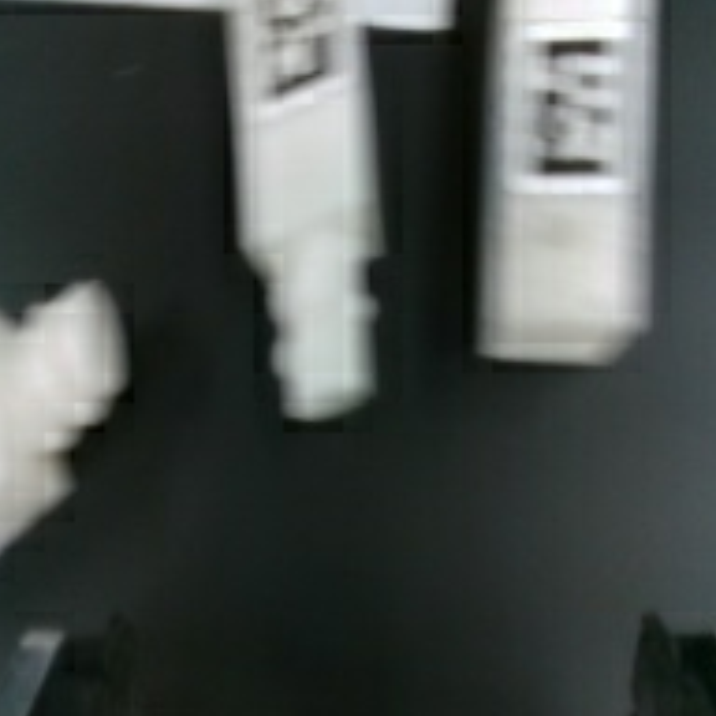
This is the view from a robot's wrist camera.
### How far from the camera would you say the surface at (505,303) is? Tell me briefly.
Its depth is about 14.3 centimeters.

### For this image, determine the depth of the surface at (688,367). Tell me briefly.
16.6 centimeters, roughly.

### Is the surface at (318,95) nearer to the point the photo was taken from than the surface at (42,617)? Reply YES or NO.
YES

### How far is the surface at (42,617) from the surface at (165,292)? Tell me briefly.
About 6.8 centimeters, straight-line.

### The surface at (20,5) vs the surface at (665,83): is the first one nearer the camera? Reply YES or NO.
NO

